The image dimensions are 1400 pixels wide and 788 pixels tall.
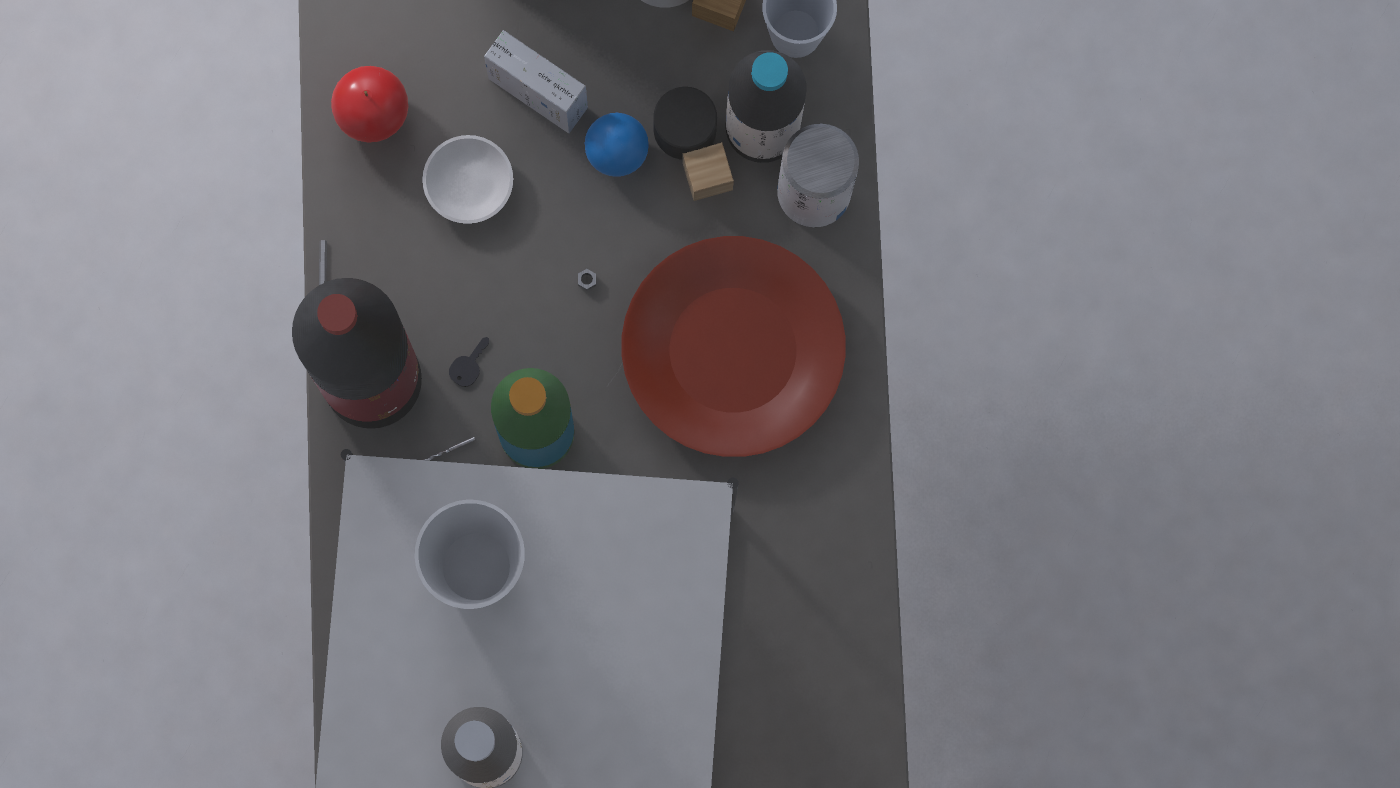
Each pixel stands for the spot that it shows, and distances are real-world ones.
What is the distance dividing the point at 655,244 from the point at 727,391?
0.486 ft

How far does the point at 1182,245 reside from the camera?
362.3 centimetres

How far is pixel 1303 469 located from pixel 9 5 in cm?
158.1

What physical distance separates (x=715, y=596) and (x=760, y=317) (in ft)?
1.054

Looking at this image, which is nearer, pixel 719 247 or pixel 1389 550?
pixel 719 247

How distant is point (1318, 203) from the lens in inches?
143.05

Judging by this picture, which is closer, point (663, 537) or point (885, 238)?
point (663, 537)

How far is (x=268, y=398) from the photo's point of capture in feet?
11.748

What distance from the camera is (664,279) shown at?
109.72 inches

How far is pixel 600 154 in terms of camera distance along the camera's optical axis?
9.101 feet

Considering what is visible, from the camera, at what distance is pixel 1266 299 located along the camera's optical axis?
11.858 ft

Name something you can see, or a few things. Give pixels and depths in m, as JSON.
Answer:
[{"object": "cylinder", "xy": [684, 121], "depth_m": 2.785}, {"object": "cup", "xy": [469, 554], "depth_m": 2.580}]

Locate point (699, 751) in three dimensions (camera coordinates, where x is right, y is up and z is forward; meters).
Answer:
(0.000, -0.290, 2.559)

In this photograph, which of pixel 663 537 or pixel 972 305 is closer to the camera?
pixel 663 537

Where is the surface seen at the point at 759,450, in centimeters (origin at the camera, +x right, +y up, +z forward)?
(5.2, -4.9, 275.7)

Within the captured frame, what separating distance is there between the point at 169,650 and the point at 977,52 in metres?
1.150

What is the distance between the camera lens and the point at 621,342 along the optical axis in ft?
9.091

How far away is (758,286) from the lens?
2800 mm
